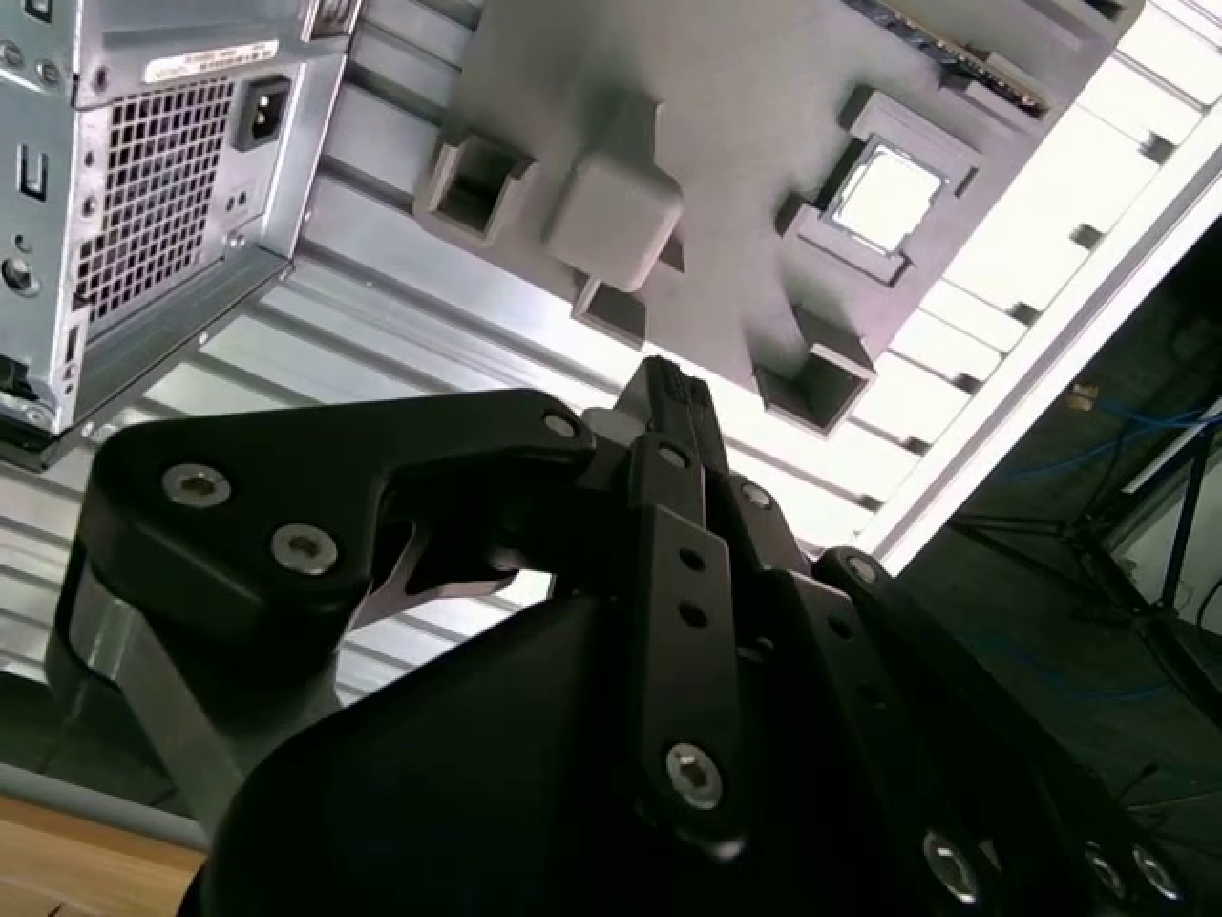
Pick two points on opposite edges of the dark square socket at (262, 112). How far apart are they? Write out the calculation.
True size ~ 2.5 cm
Opposite edges: (255, 147), (270, 78)
Size in pixels = sqrt((270 - 255)**2 + (147 - 78)**2) = 71 px
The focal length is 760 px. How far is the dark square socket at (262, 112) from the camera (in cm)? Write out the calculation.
Depth = focal length * true size / size in pixels = 760 * 2.5 / 71 = 26.8 cm
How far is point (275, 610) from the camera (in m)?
0.07
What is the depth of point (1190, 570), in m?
1.30
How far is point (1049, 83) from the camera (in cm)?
28.9
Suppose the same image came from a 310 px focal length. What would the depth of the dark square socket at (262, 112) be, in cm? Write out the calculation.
Depth = focal length * true size / size in pixels = 310 * 2.5 / 71 = 10.9 cm
